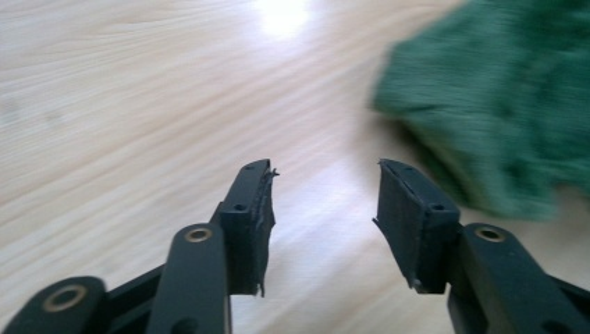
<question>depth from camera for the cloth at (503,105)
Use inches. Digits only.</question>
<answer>6</answer>
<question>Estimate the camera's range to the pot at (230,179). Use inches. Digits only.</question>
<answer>Not in frame.</answer>
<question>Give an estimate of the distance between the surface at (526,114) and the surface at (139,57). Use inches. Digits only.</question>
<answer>9</answer>
